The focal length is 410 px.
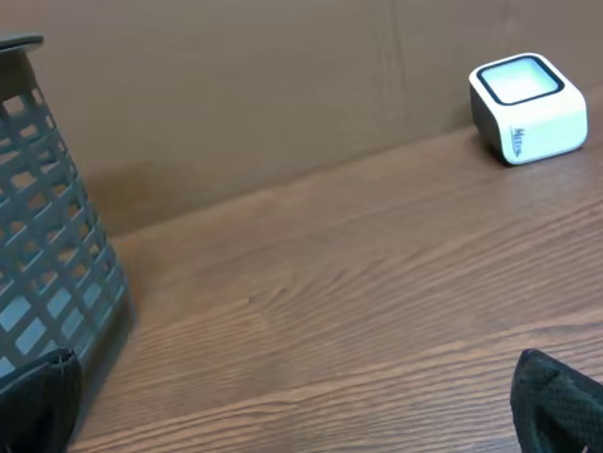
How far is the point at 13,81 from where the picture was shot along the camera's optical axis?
1.004 feet

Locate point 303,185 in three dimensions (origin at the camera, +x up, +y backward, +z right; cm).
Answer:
(6.0, -59.9, 0.2)

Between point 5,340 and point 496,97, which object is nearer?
point 5,340

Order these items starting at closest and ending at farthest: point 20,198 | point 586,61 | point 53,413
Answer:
1. point 53,413
2. point 20,198
3. point 586,61

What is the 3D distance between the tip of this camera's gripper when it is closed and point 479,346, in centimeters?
23.6

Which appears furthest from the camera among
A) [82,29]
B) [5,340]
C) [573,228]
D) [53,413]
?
[82,29]

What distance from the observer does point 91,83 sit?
0.563 m

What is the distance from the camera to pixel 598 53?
56.8 centimetres

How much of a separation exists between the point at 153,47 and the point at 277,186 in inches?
10.06

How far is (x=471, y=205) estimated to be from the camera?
1.419 feet

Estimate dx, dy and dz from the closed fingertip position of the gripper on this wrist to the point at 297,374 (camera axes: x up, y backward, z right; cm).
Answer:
(-7.9, -21.8, 0.0)

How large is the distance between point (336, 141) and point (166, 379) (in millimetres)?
407

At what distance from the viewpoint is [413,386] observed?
0.275m

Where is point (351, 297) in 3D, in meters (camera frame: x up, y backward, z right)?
(-0.064, -0.368, 0.044)

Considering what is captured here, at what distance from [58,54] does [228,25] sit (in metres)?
0.236

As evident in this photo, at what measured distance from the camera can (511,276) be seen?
33.2cm

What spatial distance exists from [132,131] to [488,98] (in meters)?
0.481

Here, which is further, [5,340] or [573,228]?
[573,228]

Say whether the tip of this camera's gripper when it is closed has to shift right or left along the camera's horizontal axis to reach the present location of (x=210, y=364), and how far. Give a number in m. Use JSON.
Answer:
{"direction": "left", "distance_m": 0.076}

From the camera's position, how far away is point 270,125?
0.600 meters

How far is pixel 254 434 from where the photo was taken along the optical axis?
280mm

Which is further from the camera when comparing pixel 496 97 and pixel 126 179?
pixel 126 179

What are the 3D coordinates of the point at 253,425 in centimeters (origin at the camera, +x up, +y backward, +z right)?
(-14.0, -28.6, -3.4)

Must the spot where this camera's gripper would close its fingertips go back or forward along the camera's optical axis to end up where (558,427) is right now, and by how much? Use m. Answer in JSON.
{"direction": "back", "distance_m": 0.017}

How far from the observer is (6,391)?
0.226 ft

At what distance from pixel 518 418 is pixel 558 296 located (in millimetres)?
253

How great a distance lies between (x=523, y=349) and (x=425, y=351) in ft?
0.208
